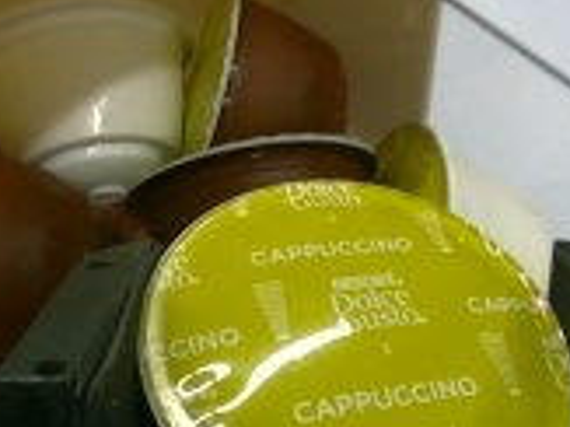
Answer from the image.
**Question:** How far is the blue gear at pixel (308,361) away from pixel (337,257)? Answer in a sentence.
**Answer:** I'd need a view that shows the blue gear, and this one doesn't.

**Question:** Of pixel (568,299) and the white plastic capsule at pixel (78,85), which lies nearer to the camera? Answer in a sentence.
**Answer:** Out of pixel (568,299) and the white plastic capsule at pixel (78,85), closest to the camera is pixel (568,299).

